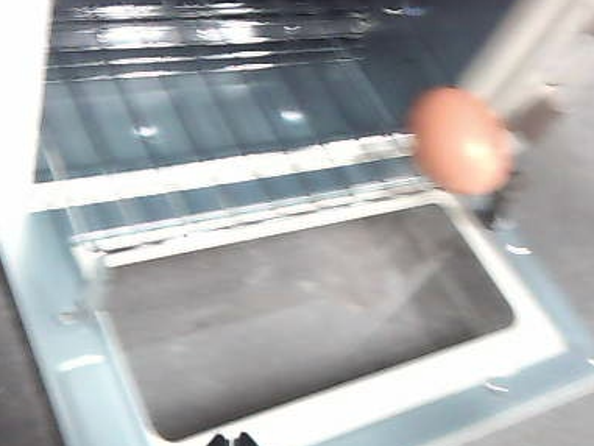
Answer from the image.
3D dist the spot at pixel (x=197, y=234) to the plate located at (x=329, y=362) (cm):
Not found
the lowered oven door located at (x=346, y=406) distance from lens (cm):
32.8
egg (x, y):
(x=459, y=141)
